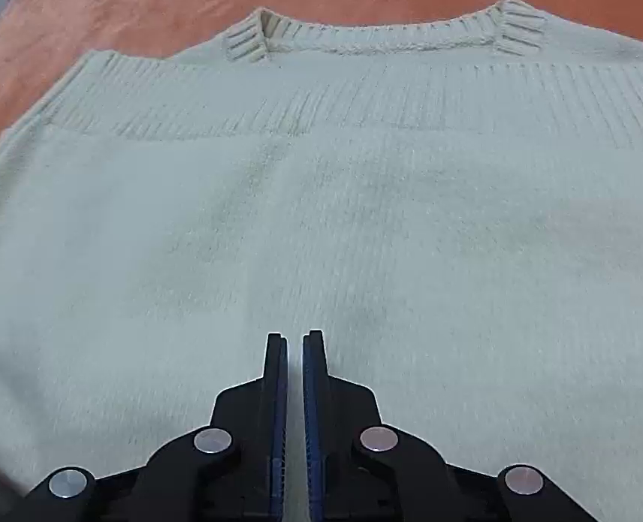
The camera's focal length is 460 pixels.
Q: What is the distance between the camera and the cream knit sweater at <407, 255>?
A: 0.159 m.
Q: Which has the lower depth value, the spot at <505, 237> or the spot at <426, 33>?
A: The spot at <505, 237>.
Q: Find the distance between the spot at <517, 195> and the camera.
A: 0.159 m.
